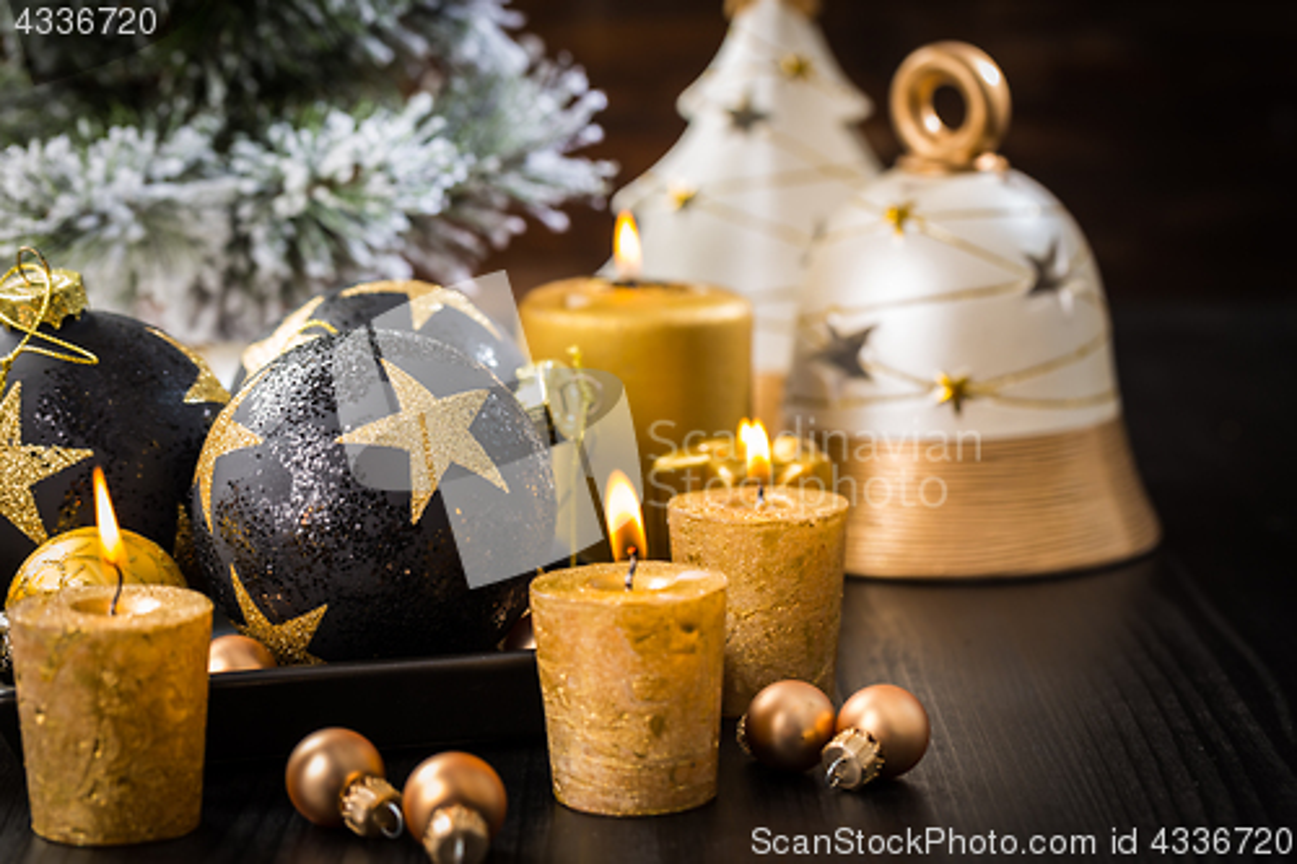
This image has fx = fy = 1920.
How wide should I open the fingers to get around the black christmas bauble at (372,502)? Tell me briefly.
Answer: Looks like 78 millimeters.
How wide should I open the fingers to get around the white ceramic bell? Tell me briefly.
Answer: Looks like 93 millimeters.
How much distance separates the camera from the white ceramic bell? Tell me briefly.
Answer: Estimated at 546 millimeters.
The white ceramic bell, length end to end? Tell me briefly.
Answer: 150 millimeters or so.
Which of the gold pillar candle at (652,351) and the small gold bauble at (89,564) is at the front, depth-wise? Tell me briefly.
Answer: Should be the small gold bauble.
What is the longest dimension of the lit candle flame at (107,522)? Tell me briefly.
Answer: Looks like 21 millimeters.
